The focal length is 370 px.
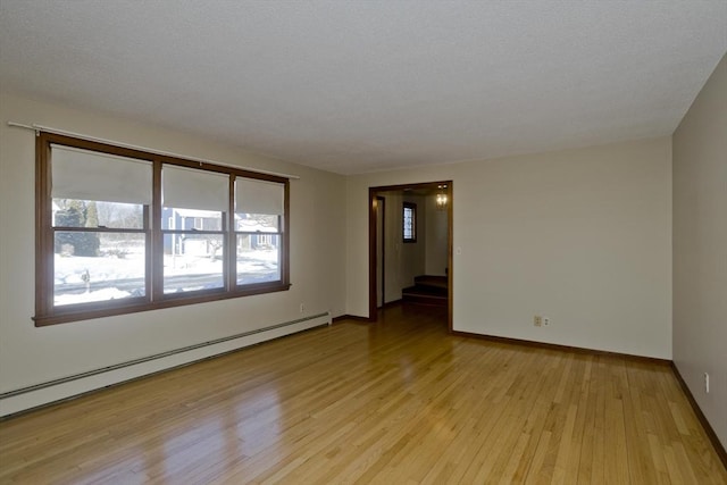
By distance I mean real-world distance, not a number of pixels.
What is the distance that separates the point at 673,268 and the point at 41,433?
5.79 metres

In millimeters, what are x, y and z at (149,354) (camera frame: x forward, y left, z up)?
(3738, 2151, -1130)

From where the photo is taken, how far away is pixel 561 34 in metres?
2.03

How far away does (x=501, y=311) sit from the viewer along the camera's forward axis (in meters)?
5.02

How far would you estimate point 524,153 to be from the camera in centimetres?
480

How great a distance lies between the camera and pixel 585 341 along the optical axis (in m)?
4.46

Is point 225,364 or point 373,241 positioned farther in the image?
point 373,241

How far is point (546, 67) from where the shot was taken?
2422 millimetres

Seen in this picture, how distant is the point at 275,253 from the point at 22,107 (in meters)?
2.99

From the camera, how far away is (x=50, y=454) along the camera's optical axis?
2377 millimetres

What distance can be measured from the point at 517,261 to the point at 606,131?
183 cm

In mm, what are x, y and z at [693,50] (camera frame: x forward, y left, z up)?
(2199, -1950, 1135)

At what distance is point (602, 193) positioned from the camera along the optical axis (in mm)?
4348

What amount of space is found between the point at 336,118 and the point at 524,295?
3.30 meters

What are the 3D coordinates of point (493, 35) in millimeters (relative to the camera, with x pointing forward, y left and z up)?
(2047, -715, 1137)

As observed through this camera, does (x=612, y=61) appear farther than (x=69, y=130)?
No

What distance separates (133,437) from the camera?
2.58 m

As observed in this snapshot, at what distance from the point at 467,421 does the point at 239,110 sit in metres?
3.15

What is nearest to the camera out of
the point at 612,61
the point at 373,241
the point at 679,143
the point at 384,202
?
the point at 612,61

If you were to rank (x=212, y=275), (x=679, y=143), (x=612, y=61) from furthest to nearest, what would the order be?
(x=212, y=275), (x=679, y=143), (x=612, y=61)

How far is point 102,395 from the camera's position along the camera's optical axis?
3258 mm

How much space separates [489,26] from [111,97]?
9.34ft
